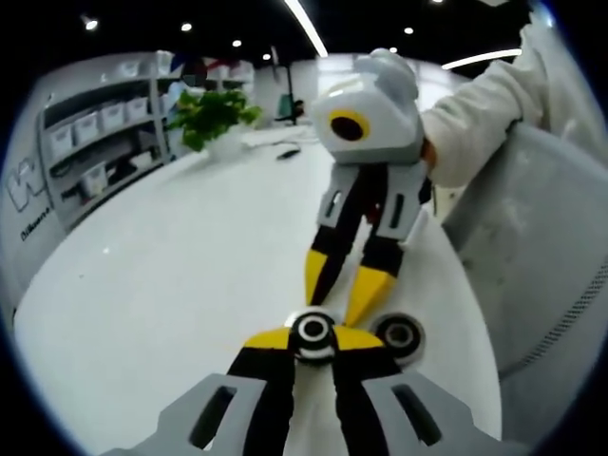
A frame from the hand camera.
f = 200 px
Point to a metal wheel, then give the depth in centimetres.
=> (313, 332), 12.2 cm
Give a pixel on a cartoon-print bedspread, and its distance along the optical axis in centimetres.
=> cartoon-print bedspread not visible
